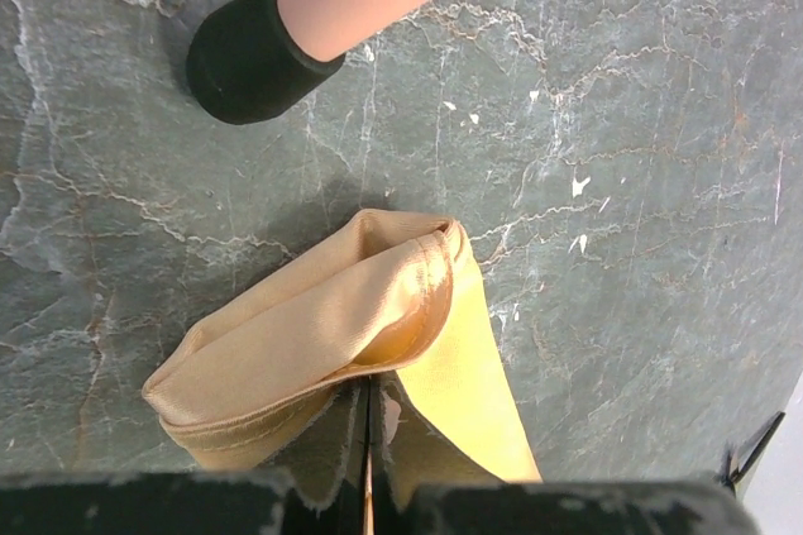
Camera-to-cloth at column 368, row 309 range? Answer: 122 millimeters.
